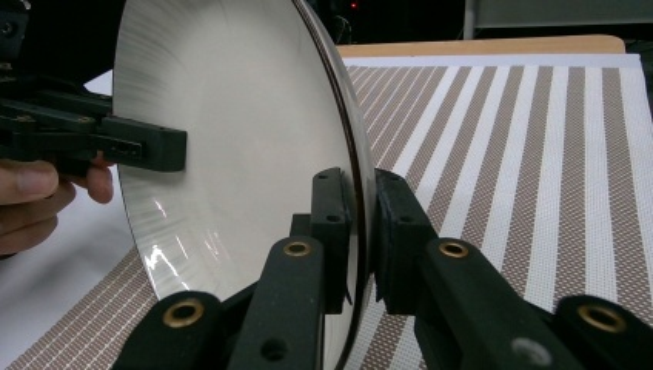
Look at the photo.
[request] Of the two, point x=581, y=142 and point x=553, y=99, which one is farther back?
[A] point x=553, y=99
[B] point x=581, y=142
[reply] [A]
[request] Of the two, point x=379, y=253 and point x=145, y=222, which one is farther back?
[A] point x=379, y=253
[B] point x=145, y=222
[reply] [B]
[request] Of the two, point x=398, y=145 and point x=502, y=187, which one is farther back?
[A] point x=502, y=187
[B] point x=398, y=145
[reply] [B]
